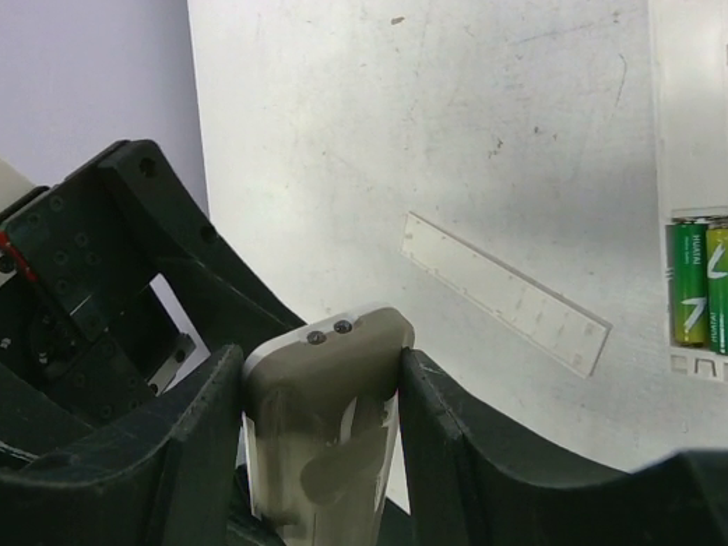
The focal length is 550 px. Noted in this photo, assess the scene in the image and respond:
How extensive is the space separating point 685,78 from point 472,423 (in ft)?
0.53

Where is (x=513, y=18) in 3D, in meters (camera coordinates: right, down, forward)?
(0.072, -0.122, 0.271)

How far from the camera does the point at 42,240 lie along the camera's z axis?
0.561 ft

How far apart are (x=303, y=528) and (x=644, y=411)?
16.4 cm

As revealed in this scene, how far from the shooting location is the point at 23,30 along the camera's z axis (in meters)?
0.60

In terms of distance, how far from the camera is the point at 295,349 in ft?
0.43

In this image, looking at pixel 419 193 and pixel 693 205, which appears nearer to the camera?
pixel 693 205

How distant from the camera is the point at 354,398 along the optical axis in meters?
0.14

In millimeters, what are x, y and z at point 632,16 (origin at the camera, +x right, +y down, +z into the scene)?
(106, -102, 225)

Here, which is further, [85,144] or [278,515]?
[85,144]

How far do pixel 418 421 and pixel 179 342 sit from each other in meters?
0.15

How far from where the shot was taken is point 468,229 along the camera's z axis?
31.7 centimetres

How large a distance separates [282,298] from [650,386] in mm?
365

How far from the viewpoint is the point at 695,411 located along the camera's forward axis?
0.23m

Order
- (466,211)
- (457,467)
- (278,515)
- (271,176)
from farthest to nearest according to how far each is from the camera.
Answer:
(271,176) > (466,211) > (278,515) > (457,467)

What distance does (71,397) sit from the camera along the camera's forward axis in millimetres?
182

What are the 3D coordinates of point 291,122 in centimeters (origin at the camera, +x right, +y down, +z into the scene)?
(-6.3, -13.0, 47.4)

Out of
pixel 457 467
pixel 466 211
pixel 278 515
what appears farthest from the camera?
pixel 466 211

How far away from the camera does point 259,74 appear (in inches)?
20.16

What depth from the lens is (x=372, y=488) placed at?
0.16 meters

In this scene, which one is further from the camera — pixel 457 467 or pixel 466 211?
pixel 466 211

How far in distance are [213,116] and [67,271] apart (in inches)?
19.22

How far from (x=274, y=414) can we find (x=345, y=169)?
11.90 inches
